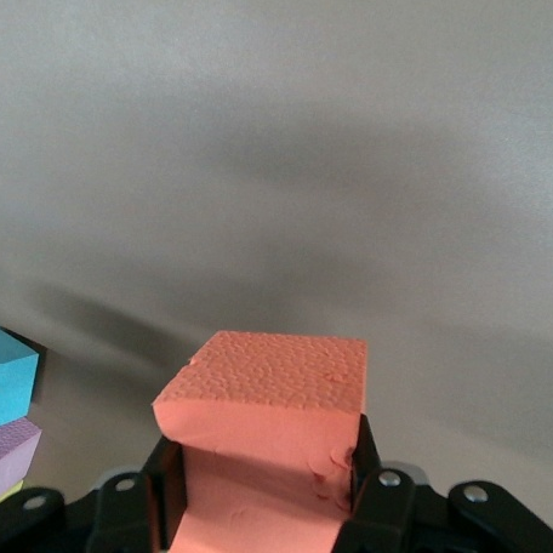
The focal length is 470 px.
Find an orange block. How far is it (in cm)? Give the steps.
Location: (264, 408)
Edges: (178, 442), (355, 442)
Apparent size = 355 - 178 = 177 px
Physical size: about 5.1 cm
Depth = focal length * physical size / apparent size = 470 * 5.1 / 177 = 13.5 cm
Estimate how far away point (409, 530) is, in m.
0.098
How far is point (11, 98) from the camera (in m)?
0.360
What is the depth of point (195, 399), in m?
0.129
